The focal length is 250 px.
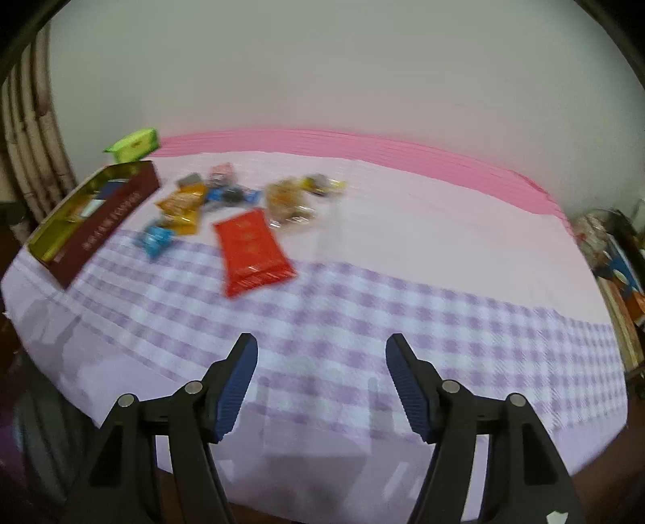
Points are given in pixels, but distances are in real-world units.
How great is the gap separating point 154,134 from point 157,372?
59.0 cm

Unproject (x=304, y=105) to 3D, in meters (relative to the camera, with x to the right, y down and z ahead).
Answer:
(-0.037, -0.363, 0.449)

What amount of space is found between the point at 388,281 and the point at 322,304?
6.4 cm

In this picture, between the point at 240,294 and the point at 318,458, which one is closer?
the point at 318,458

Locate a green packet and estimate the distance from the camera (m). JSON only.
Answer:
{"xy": [133, 145], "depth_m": 0.403}

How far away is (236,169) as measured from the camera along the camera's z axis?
13.92 inches

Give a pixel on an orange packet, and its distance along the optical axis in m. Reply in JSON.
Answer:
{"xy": [182, 208], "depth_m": 0.244}

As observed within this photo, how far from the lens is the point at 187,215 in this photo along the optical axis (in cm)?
24.8

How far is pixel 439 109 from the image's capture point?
39.4 cm

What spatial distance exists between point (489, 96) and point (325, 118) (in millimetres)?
372

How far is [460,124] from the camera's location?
404 millimetres

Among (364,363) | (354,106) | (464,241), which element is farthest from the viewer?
(354,106)

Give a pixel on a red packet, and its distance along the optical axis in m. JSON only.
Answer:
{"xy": [252, 252], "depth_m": 0.216}

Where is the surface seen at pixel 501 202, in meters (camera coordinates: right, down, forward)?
(0.313, -0.124, 0.338)

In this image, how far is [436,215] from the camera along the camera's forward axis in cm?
29.0

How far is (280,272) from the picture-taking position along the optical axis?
0.208 metres

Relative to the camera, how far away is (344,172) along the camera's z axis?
0.350 meters

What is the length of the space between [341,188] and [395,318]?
7.74 inches

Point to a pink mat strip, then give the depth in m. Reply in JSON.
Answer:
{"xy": [363, 145], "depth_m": 0.430}

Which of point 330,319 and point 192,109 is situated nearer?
point 330,319

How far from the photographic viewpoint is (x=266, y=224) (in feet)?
0.793
